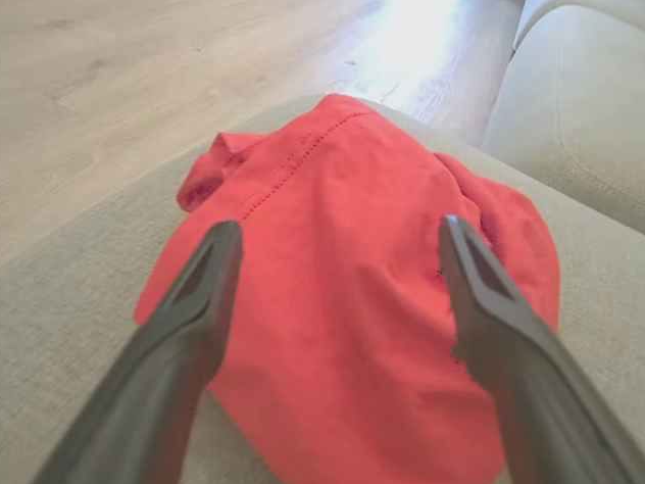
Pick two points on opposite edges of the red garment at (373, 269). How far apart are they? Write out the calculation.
True size ≈ 12.9 cm
Opposite edges: (265, 461), (440, 154)
Size in pixels = sqrt((440 - 265)^2 + (461 - 154)^2) = 353 px
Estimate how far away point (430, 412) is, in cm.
15.0
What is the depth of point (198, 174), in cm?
21.4
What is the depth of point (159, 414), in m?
0.065
